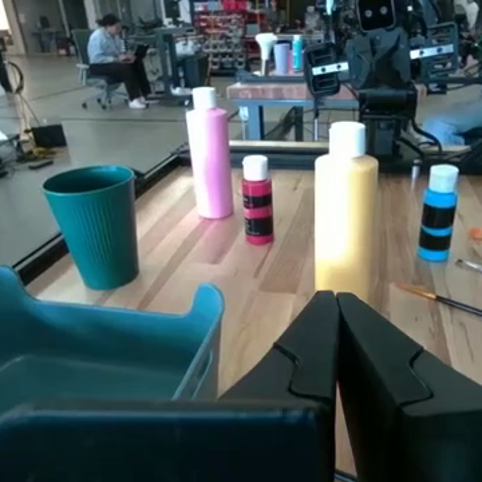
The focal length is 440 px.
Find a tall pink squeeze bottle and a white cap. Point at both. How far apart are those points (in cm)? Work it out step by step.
Tall pink squeeze bottle: pixel (205, 118), depth ~ 52.1 cm
White cap: pixel (344, 131), depth ~ 32.5 cm
Offset in the image plane ~ 16.0 cm
Depth offset = 52.1 - 32.5 = 19.6 cm
Straight-line distance = sqrt(offset in the image plane**2 + depth offset**2) = sqrt(16.0**2 + 19.6**2) = 25.3 cm
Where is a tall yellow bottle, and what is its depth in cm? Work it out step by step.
Pixel: (344, 168)
Opposite edges: (315, 212), (375, 212)
Span in pixels = 375 - 315 = 60 px
Real span ~ 4.8 cm
Distance = focal length * real span / span in pixels = 440 * 4.8 / 60 = 35.2 cm
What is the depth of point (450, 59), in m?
0.517
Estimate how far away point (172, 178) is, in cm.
72.8
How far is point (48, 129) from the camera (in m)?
4.257
